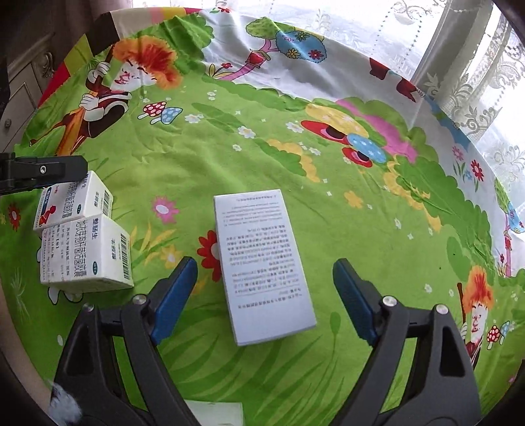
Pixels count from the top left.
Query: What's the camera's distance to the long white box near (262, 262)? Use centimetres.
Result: Estimated at 9.9 cm.
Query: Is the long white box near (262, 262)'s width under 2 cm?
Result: no
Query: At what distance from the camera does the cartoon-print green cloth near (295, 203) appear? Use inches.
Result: I'd estimate 6.4 in.
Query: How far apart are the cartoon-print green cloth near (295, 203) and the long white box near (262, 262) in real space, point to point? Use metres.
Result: Just about 0.075 m.
